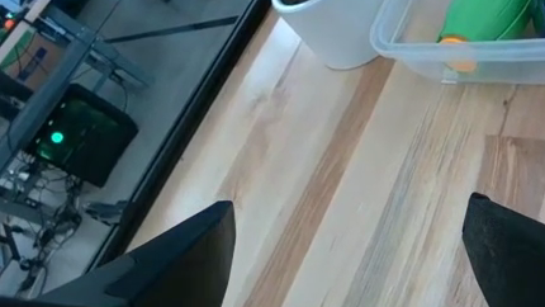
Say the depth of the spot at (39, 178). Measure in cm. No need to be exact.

288cm, roughly.

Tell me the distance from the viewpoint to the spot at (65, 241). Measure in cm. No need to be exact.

Approximately 272cm.

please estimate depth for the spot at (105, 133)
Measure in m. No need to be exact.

That's 2.77m.

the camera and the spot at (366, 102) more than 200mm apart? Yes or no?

Yes.

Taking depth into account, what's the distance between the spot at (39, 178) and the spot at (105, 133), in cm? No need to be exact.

Roughly 56cm in a straight line.

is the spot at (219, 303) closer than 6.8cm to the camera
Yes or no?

No.

